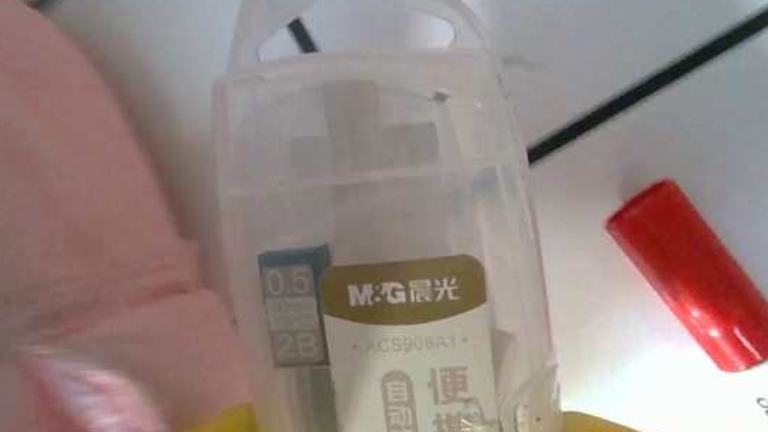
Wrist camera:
(1) How wide does the red cap measure in centimetres?
Solution: about 1.5 cm
(2) The length of the red cap is what in centimetres?
Solution: about 3.9 cm
